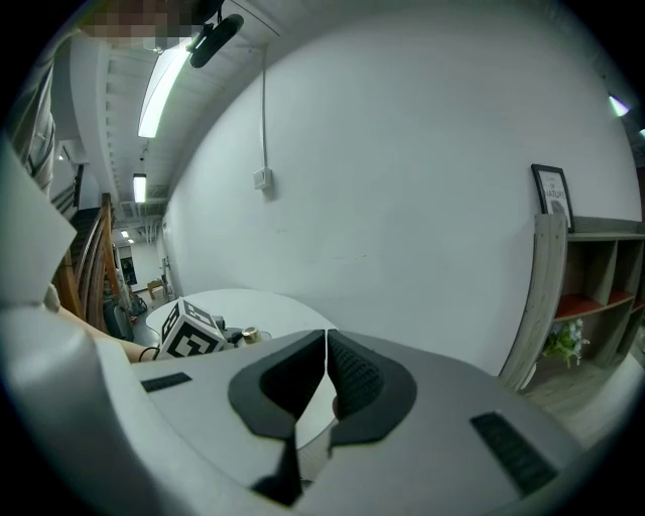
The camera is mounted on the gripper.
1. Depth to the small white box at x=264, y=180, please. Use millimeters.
Its depth is about 626 millimetres.
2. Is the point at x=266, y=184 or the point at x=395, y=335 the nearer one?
That would be the point at x=395, y=335.
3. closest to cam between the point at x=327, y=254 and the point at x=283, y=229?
Pretty sure it's the point at x=327, y=254.
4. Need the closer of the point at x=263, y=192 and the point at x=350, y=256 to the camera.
It looks like the point at x=350, y=256 is nearer.
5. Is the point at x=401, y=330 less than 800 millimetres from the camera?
yes
